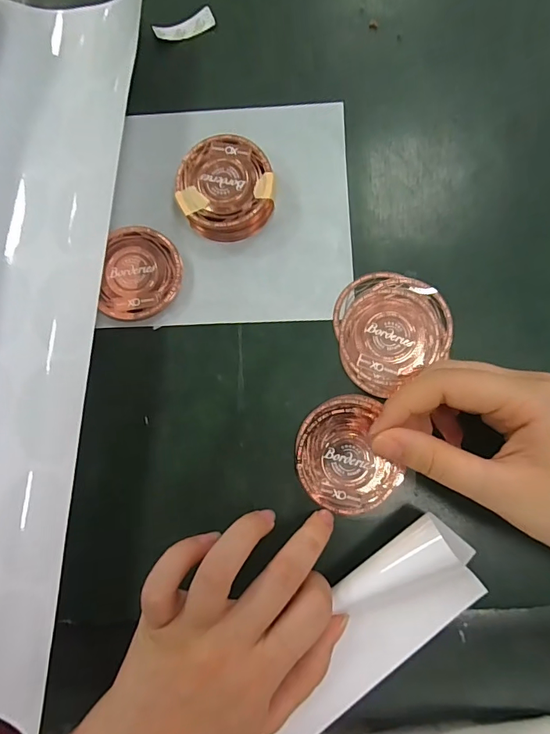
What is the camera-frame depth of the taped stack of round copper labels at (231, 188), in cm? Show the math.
Opposite edges: (225, 134), (225, 242)
Real size parallel to the image plane ≈ 6.9 cm
Apparent size = 242 − 134 = 108 px
Focal length ≈ 430 px
Depth = focal length × real size ÷ apparent size = 430 × 6.9 ÷ 108 = 27.5 cm
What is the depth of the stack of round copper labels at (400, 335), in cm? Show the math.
Opposite edges: (386, 272), (386, 398)
Real size parallel to the image plane ≈ 7.9 cm
Apparent size = 398 − 272 = 126 px
Depth = focal length × real size ÷ apparent size = 430 × 7.9 ÷ 126 = 27.0 cm
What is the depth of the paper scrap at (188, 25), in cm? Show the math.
Opposite edges: (155, 37), (214, 16)
Real size parallel to the image plane ≈ 4.4 cm
Apparent size = √((214 − 155)² + (37 − 16)²) = 63 px
Depth = focal length × real size ÷ apparent size = 430 × 4.4 ÷ 63 = 30.0 cm
